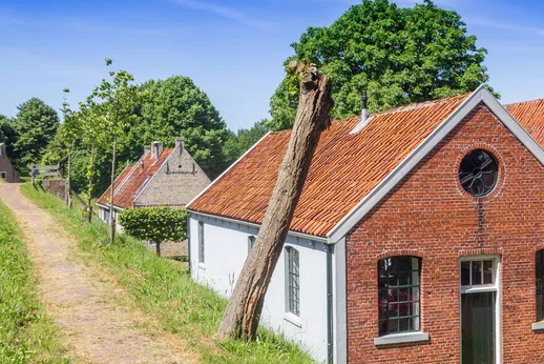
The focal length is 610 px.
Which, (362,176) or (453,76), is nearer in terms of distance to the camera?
(362,176)

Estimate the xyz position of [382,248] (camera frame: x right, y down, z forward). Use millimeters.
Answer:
(2276, 1369, 12619)

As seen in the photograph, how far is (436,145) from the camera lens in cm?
1302

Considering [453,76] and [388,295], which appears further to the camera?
[453,76]

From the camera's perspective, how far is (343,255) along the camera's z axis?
12.2 meters

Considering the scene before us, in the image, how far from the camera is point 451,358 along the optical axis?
1318cm

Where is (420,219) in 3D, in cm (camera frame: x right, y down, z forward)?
(314, 79, 1296)

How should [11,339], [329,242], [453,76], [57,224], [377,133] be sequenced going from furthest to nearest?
1. [453,76]
2. [57,224]
3. [377,133]
4. [329,242]
5. [11,339]

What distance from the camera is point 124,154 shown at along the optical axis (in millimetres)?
60680

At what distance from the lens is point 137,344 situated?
426 inches

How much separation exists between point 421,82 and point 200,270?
14.9m

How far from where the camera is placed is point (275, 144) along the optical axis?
20.8 metres

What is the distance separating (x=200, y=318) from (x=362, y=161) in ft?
17.0

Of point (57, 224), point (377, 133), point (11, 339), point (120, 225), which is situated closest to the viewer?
point (11, 339)

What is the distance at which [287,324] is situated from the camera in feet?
47.8

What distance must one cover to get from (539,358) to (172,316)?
820 cm

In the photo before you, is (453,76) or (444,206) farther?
(453,76)

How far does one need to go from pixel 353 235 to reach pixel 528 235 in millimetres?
4311

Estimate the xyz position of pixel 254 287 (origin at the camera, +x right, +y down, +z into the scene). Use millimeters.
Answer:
(-317, 1933, 11269)

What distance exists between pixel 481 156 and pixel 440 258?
2.49m

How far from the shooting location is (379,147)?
14.4m

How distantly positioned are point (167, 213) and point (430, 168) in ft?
73.3

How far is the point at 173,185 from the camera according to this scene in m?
41.1
